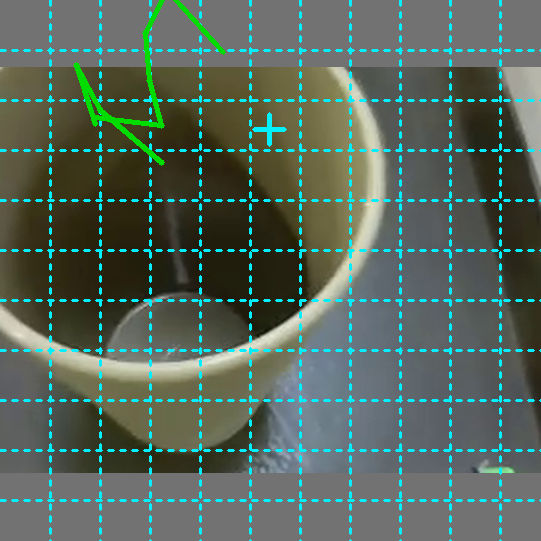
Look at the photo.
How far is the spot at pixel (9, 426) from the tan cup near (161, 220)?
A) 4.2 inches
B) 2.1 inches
A

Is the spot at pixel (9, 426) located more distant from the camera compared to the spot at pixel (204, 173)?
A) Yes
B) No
A

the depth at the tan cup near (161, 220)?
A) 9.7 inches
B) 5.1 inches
A

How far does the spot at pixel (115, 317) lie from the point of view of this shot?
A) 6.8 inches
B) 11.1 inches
B

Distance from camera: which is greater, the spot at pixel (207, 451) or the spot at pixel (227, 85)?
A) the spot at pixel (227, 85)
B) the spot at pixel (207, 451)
B

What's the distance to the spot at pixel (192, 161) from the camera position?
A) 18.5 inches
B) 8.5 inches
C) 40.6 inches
B

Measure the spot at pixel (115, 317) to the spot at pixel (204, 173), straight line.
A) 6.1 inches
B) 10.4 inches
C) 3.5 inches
C

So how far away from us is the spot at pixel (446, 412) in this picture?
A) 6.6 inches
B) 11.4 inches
B

